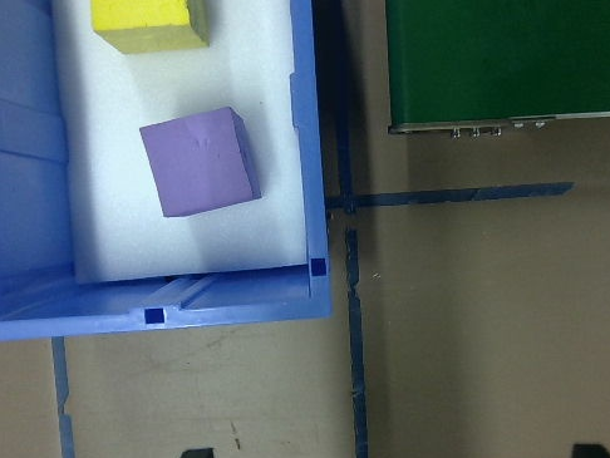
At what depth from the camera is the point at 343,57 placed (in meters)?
0.460

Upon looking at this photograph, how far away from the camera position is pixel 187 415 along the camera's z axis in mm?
477

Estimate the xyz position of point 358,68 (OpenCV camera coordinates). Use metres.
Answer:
(0.042, -0.126, 0.460)

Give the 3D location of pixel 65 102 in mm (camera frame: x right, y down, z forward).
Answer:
(-174, -92, 442)

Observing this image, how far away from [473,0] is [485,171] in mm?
129

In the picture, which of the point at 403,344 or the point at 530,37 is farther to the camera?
the point at 403,344

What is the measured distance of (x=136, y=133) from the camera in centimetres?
44.1

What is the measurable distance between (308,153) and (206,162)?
0.075 metres

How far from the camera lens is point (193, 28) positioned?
0.394 metres

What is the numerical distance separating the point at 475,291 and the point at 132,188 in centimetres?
27.8

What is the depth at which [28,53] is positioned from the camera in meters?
0.405

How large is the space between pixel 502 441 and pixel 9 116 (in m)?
0.434

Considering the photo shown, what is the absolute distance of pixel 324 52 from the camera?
460mm

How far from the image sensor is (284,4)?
0.434 m

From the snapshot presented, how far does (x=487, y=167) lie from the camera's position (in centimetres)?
45.8

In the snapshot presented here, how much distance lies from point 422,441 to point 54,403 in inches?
11.89

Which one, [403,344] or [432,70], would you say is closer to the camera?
[432,70]

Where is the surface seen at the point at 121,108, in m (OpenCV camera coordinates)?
(-0.135, -0.088, 0.441)

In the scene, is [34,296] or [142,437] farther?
[142,437]

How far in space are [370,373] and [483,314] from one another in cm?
10.4

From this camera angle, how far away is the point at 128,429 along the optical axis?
0.480 meters
